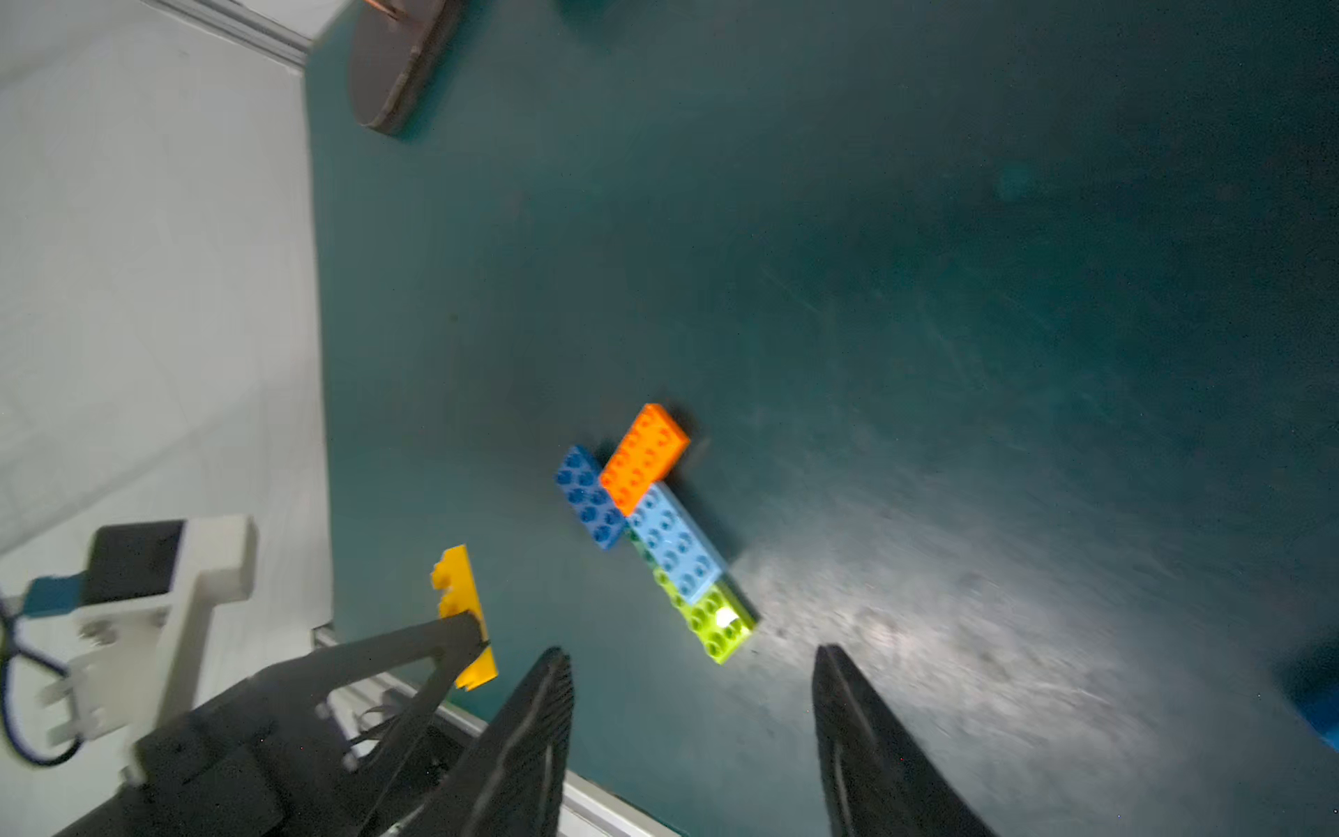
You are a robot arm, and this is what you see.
The width of the orange brick at 653,446 is 3.4 centimetres.
A ruler laid along the orange brick at 653,446 would read about 6.4 centimetres.
The small square blue brick at 579,475 has a depth from the camera of 32.5 centimetres.
